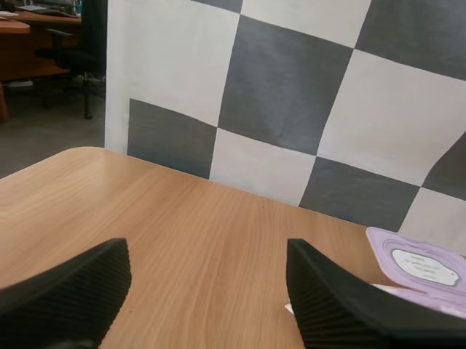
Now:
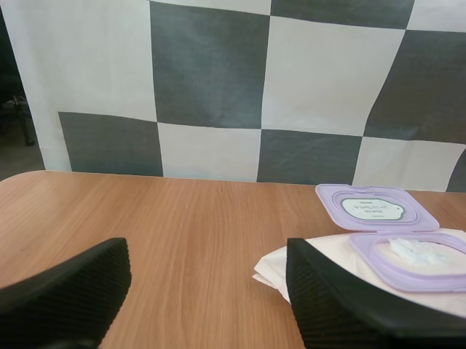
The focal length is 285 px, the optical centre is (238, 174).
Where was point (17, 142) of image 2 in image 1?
[78, 114]
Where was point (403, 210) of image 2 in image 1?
[457, 277]
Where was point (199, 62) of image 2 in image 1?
[271, 79]
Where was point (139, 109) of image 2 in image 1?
[203, 111]
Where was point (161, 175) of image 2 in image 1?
[207, 178]
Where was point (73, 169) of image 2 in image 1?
[128, 153]
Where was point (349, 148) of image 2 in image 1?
[403, 196]
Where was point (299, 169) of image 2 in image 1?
[345, 205]
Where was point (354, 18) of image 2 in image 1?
[443, 67]
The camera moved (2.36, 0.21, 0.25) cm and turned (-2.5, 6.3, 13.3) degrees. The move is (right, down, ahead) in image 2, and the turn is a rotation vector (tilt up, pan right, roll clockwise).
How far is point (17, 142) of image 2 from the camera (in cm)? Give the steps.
In image 1: (78, 114)
Lens distortion: small
With the camera's turn undone = (78, 114) rotated by (2.5, -6.3, -13.3) degrees = (20, 142)
Shift in x = 20 - 17 = 3 px, too small to triangulate
Depth by eye ≈ 250.1 cm
